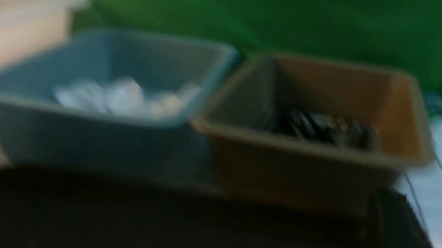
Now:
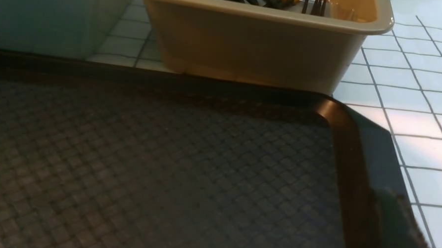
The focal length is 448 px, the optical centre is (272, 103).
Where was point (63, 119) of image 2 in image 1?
[130, 246]
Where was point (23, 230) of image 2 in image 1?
out of view
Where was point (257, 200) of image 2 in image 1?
out of view
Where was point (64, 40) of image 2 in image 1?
[136, 168]
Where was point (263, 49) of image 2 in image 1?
[314, 183]
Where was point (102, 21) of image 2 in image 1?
[170, 151]
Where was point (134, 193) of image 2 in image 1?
out of view
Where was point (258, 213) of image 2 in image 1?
out of view
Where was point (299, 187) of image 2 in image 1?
out of view
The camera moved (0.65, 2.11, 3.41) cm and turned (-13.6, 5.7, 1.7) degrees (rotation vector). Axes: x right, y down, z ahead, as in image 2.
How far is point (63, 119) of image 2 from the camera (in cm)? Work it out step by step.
Match in image 1: (130, 246)
Lens distortion: small
With the camera's turn undone = (130, 246) rotated by (13.6, -5.7, -1.7) degrees = (90, 143)
Disparity in x = 90 - 63 = 27 px
Pixels from centre = 90 - 272 = -182 px
Depth = (focal length × move right - pixels from centre × move ahead) / disparity = (448 × 0.65 - (-182) × 3.41) / 27 = (291.2 - (-620.62)) / 27 = 911.82 / 27 = 33.8 cm
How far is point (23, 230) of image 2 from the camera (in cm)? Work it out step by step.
Match in image 1: out of view, so can't triangulate
Depth ≈ 26.1 cm
